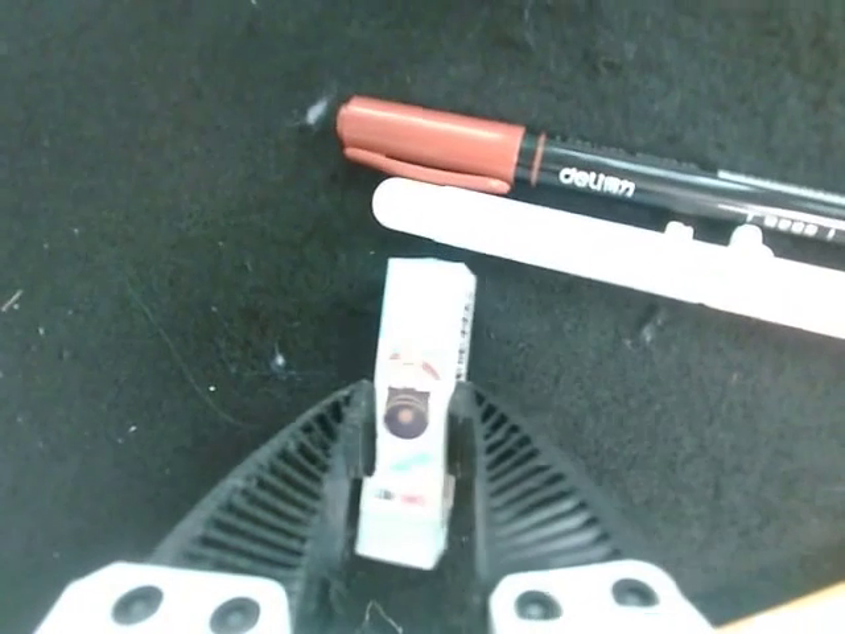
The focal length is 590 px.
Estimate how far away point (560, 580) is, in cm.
7.8
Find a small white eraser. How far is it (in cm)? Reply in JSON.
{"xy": [423, 317], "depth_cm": 12.9}
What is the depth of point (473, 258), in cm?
14.1
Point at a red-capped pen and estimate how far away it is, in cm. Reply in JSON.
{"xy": [436, 139], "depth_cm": 13.3}
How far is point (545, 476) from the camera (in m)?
0.102
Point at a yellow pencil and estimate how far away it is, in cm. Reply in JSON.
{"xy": [806, 610], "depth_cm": 12.2}
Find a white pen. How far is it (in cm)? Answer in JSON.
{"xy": [594, 251], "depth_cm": 12.8}
